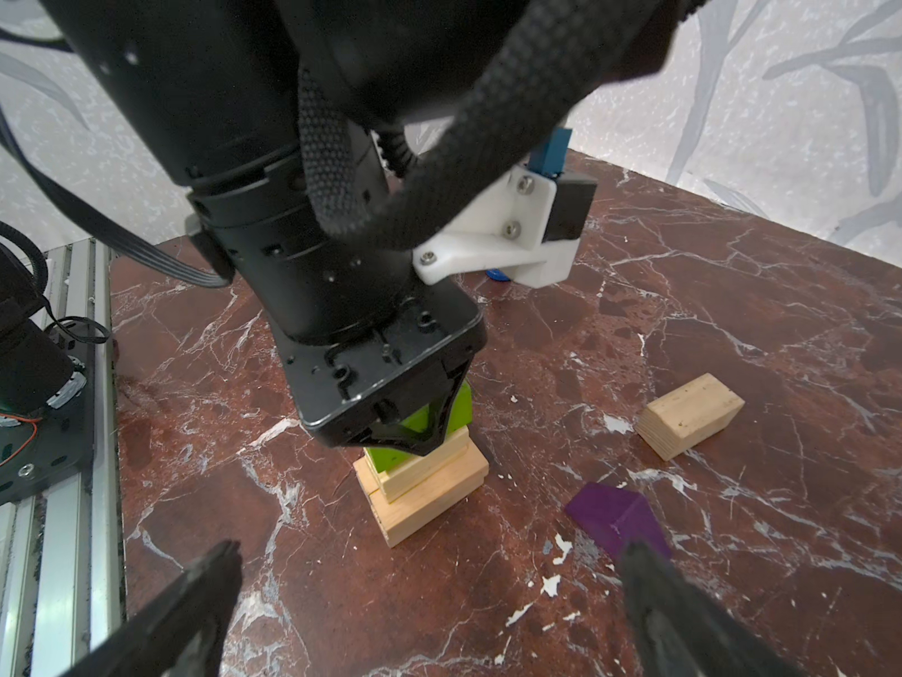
side offset the purple block at (x=611, y=513) (cm; count right as positive) = 11.1
distance camera to the purple block at (x=611, y=513) (cm) = 22.4
